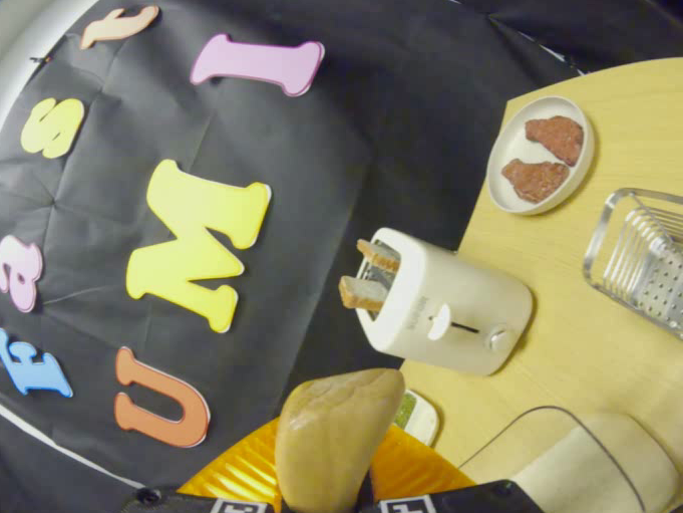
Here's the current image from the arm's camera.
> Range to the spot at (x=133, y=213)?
around 639 mm
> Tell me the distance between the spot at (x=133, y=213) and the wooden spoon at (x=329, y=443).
around 763 mm
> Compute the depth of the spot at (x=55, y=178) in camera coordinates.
around 594 mm
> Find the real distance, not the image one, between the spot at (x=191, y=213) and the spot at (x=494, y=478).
around 742 mm
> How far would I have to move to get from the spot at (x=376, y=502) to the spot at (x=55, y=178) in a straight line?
around 1001 mm
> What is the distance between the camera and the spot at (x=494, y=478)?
around 239 mm
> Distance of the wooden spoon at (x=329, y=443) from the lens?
around 72 mm
